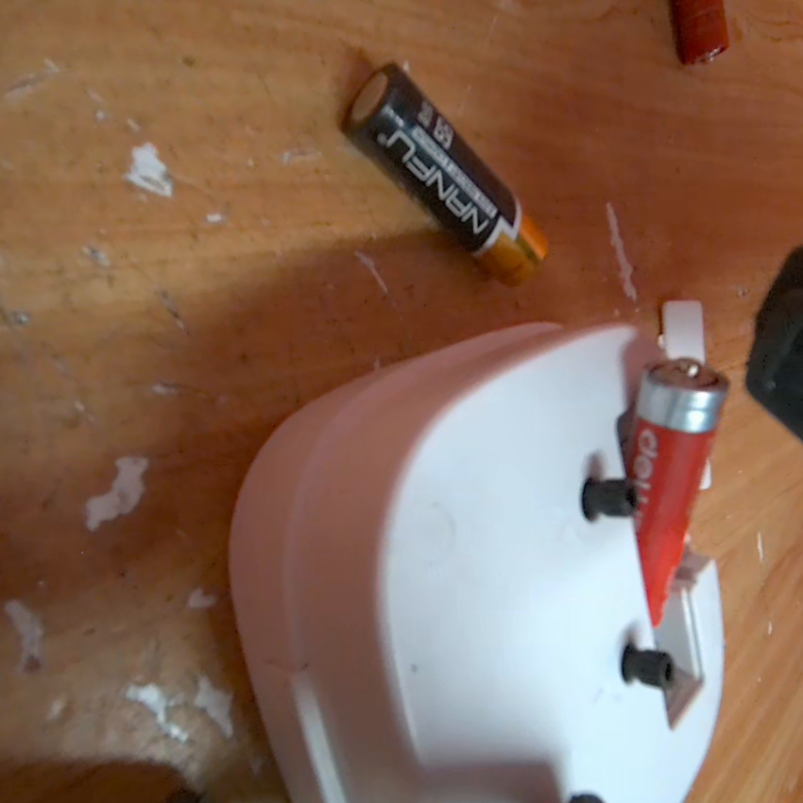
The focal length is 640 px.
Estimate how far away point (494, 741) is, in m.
0.09
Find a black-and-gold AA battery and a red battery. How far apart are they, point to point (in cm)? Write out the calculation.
Black-and-gold AA battery: pixel (404, 134), depth ~ 11.3 cm
Red battery: pixel (681, 394), depth ~ 10.2 cm
Gap in the image plane ~ 6.3 cm
Depth gap = 11.3 - 10.2 = 1.1 cm
Straight-line distance = sqrt(gap in the image plane**2 + depth gap**2) = sqrt(6.3**2 + 1.1**2) = 6.4 cm
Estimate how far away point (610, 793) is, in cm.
10.4
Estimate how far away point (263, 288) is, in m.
0.11
